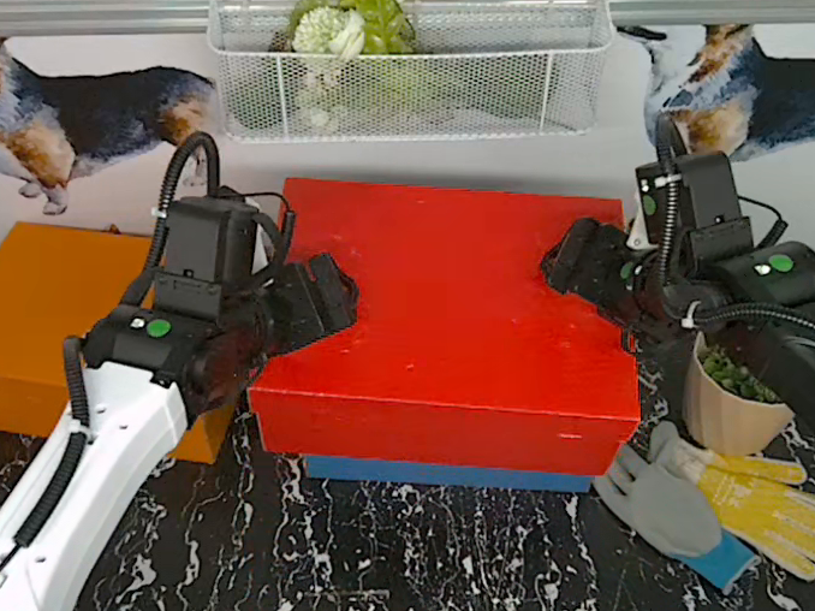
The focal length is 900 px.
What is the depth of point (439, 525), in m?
1.013
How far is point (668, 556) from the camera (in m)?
0.983
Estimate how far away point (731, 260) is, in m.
0.644
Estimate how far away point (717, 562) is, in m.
0.971
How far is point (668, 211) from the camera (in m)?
0.648
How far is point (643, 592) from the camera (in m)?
0.959
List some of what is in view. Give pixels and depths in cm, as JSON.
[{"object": "white wire mesh basket", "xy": [523, 59], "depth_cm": 85.7}, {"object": "blue sponge under gloves", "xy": [729, 559], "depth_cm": 97.4}, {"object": "yellow work glove", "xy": [748, 498], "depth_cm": 101.9}]
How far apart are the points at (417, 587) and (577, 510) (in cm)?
20.7
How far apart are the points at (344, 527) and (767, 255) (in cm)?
57.2
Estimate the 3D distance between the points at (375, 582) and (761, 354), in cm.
52.5
